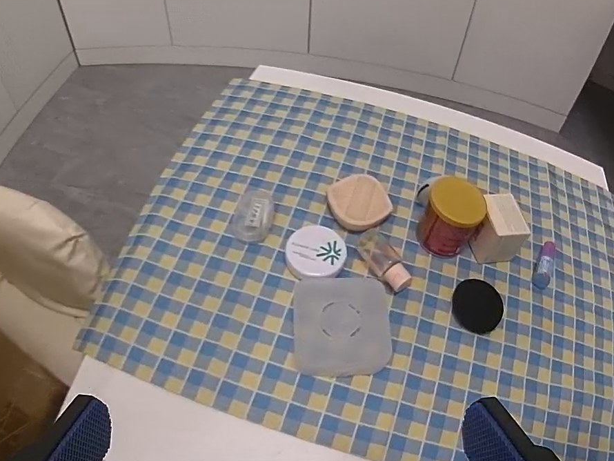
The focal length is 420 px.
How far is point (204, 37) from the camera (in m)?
1.217
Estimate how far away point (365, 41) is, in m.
1.127
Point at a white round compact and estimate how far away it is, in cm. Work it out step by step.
Location: (316, 252)
Endpoints: (284, 253), (346, 249)
Size in pixels = sqrt((346 - 284)^2 + (253 - 249)^2) = 62 px
True size ≈ 5.7 cm
Distance from the camera = focal length * true size / size in pixels = 420 * 5.7 / 62 = 38.6 cm
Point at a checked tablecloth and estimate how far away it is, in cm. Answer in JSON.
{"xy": [530, 386], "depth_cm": 33.7}
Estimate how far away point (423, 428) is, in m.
0.323
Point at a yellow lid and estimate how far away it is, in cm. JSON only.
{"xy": [452, 226], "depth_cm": 36.0}
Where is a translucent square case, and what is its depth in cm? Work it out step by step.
Location: (341, 326)
Endpoints: (340, 277), (343, 378)
Size in pixels = sqrt((343 - 340)^2 + (378 - 277)^2) = 101 px
True size ≈ 8.4 cm
Distance from the camera = focal length * true size / size in pixels = 420 * 8.4 / 101 = 34.9 cm
